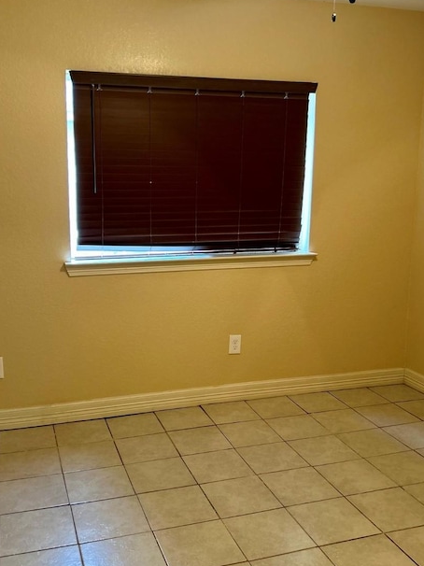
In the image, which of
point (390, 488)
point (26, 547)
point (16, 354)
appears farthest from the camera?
point (16, 354)

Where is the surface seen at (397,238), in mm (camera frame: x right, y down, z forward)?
(1203, -288, 3701)

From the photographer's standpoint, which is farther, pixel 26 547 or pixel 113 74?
pixel 113 74

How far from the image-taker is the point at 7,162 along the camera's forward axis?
2.85 metres

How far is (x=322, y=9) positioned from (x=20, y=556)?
316 centimetres

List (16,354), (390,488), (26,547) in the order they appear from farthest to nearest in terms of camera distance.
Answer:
1. (16,354)
2. (390,488)
3. (26,547)

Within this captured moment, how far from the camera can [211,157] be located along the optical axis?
10.6 feet

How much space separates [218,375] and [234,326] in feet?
1.06

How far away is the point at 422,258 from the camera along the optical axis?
3.66 m

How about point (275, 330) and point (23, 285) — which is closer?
point (23, 285)

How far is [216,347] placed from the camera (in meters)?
3.42

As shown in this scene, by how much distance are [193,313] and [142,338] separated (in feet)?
1.11

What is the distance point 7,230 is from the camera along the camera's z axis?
9.53 feet

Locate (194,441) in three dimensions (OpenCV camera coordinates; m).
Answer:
(-0.09, 0.83, 2.96)

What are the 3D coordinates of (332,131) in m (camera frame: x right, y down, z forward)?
(0.73, -0.91, 3.42)

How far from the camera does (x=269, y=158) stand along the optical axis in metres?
3.33

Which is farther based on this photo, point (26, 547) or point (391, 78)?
point (391, 78)

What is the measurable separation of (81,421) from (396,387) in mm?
2081

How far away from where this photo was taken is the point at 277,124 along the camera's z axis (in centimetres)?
332

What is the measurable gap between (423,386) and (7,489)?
103 inches

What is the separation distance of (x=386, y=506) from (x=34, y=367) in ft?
6.24

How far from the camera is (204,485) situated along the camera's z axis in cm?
254

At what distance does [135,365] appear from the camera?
326cm
